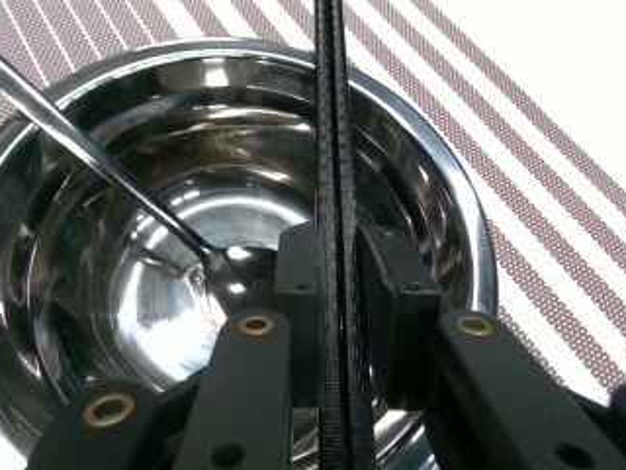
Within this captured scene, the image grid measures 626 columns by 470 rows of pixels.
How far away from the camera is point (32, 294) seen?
111mm

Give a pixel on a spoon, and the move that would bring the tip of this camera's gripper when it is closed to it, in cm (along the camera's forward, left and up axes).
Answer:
[98,159], offset (0.5, 6.8, 2.9)

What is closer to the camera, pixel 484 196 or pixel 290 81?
pixel 290 81

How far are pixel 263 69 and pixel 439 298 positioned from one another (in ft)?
0.318

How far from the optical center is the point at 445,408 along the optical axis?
0.228 ft

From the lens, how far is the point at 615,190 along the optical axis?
19.6cm

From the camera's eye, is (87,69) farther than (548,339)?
No

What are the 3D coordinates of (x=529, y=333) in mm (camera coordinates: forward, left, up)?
(161, -81, -37)

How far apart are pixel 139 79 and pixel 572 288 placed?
176 millimetres

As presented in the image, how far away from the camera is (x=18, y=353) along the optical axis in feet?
0.327

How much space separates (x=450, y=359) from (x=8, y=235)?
0.361 ft

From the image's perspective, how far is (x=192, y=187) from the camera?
15.3 cm

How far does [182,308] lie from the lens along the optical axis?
14.2 cm

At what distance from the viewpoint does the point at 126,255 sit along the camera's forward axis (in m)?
0.141

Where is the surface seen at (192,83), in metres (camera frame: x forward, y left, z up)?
(0.134, 0.038, 0.048)

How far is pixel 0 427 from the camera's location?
0.081m

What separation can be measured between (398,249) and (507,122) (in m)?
0.154
